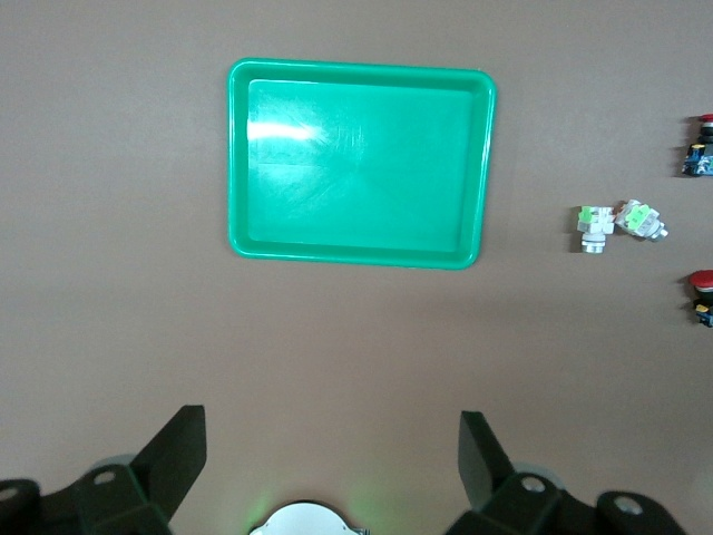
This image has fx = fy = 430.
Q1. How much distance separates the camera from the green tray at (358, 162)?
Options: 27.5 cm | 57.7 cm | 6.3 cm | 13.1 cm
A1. 57.7 cm

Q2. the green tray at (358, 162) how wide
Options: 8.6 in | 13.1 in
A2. 13.1 in

